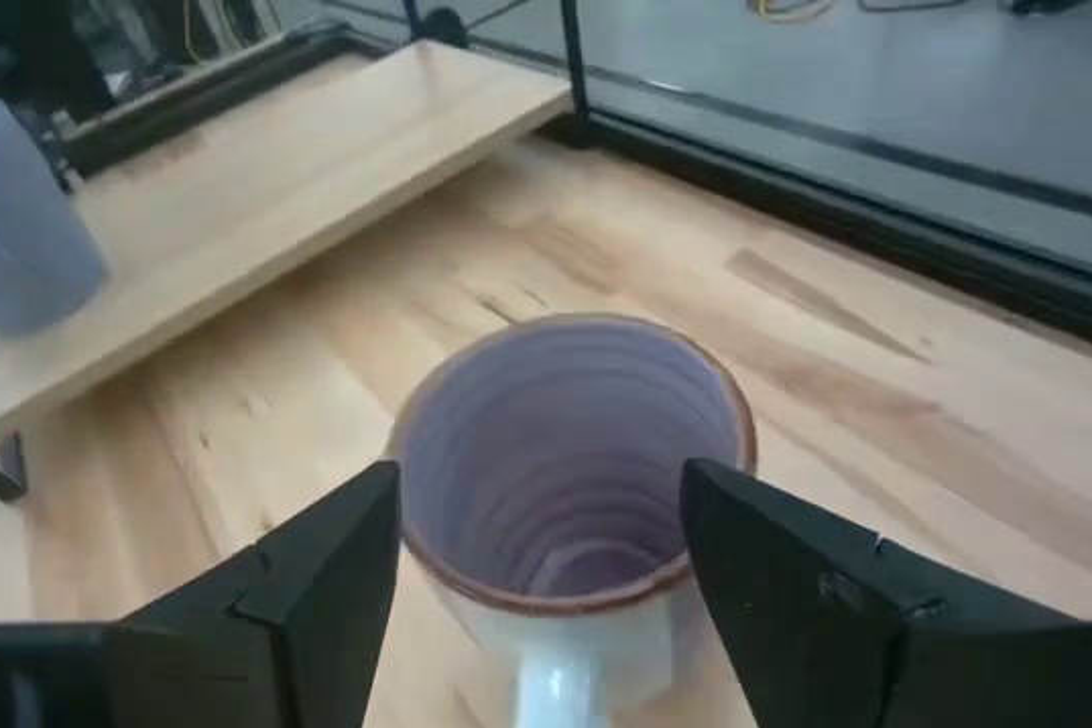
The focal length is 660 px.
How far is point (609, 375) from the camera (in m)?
0.187
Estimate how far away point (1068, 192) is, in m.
1.505
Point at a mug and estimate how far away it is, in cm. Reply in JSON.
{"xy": [554, 423], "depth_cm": 19.9}
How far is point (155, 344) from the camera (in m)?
0.341
